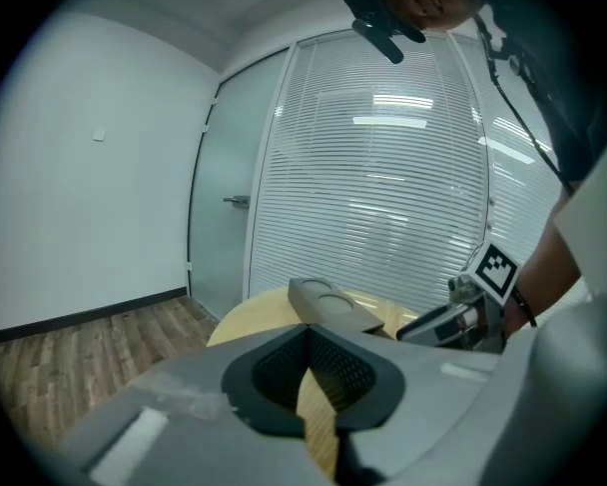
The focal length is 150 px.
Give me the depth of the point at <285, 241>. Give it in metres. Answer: 0.760m
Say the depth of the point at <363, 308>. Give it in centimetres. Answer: 26.1cm
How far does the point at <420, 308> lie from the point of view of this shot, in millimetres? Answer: 514mm
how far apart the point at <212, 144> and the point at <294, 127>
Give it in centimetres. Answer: 84.4cm
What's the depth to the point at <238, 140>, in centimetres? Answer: 89.2cm
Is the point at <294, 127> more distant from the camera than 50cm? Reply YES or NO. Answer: YES
